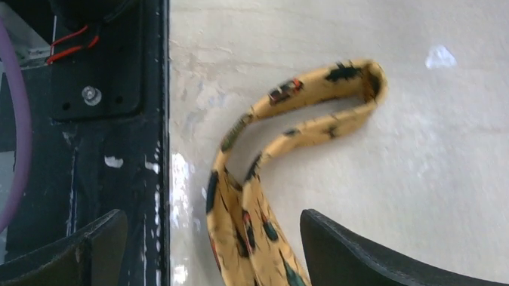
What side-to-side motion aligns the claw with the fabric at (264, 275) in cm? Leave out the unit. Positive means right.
+2.8
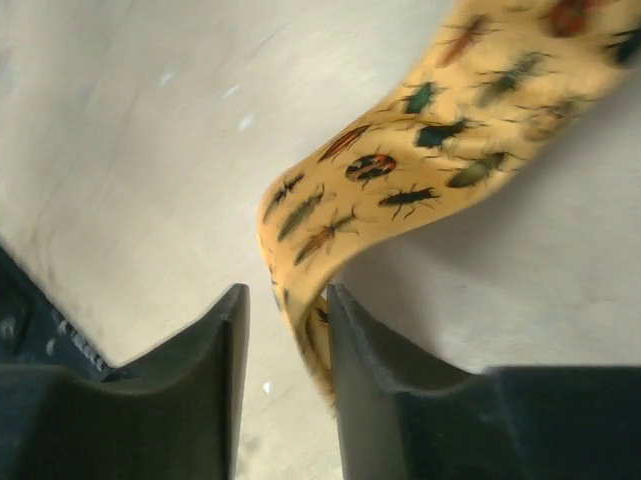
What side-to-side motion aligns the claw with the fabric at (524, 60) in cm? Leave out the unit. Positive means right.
+8.5
